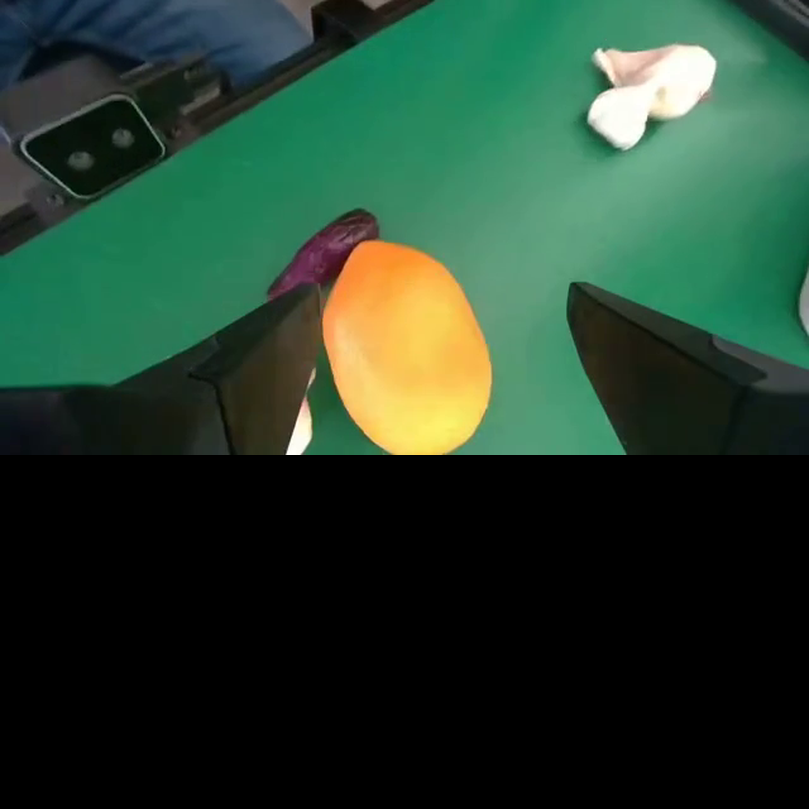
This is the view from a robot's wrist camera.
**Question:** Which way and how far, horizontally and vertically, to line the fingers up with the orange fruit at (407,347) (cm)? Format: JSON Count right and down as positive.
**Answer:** {"right_cm": -1.0, "down_cm": 2.6}

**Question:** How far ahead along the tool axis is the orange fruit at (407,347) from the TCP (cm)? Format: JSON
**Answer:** {"answer_cm": 1.4}

